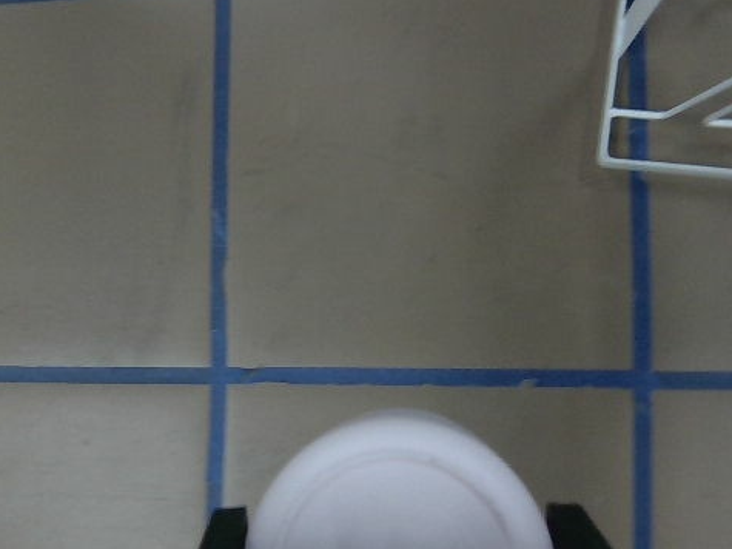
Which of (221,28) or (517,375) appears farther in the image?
(221,28)

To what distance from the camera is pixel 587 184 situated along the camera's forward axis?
0.408 metres

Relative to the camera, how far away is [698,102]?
0.407 metres

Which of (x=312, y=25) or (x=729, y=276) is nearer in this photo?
(x=729, y=276)

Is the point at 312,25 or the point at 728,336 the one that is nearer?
the point at 728,336

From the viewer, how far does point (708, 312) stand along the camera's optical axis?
399mm

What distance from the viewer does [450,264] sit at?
410 mm

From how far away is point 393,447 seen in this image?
13.5cm

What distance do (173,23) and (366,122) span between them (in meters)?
0.134

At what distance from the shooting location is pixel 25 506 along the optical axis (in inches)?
16.35

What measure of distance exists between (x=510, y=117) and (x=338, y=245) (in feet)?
0.407

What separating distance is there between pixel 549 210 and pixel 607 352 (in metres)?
0.086

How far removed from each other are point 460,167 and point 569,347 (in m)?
0.120

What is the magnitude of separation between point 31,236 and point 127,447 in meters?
0.140

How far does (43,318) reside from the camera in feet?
1.389

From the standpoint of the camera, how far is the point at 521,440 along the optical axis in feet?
1.315

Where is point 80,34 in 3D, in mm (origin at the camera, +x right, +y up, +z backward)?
(-176, 148, -435)

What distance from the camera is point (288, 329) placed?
1.357 ft

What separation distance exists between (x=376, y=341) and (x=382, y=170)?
100 millimetres

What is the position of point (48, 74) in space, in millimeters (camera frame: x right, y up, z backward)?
(-196, 123, -435)

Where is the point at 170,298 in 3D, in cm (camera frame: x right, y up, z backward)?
(-11.6, -1.4, -41.9)
